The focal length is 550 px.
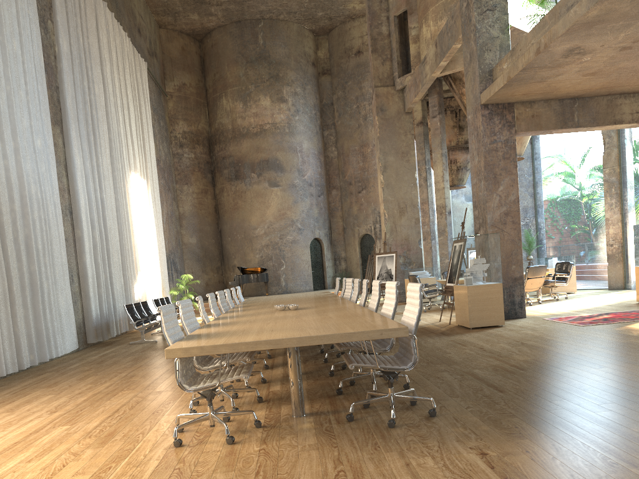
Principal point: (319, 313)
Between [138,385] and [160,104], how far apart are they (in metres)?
17.6

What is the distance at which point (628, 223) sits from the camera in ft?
96.9

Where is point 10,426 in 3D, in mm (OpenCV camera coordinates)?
(-2838, 1040, 5033)

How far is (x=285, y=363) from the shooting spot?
23.7ft

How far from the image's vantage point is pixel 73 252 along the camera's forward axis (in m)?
11.2

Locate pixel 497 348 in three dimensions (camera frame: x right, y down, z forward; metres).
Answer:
(2.28, 0.44, 7.01)

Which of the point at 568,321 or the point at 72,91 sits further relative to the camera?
the point at 72,91

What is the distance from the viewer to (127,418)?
4956mm

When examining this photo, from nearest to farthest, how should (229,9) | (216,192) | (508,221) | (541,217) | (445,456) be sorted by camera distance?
(445,456) → (508,221) → (229,9) → (216,192) → (541,217)

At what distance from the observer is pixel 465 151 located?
1838 cm

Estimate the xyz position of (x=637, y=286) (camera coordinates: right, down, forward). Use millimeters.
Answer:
(6264, -533, 10804)

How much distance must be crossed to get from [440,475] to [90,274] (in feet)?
34.0

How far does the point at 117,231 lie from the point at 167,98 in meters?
11.2

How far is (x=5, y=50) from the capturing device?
341 inches

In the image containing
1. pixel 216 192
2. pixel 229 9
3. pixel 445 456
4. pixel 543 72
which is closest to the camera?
pixel 445 456

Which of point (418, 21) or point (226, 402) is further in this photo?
point (418, 21)

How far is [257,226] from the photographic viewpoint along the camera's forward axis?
75.3 feet

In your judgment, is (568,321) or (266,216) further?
(266,216)

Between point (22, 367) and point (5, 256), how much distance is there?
1.69 meters

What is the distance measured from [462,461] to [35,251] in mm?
8412

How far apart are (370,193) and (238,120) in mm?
6290

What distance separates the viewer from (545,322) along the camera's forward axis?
29.9 ft

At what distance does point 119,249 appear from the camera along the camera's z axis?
13724 mm
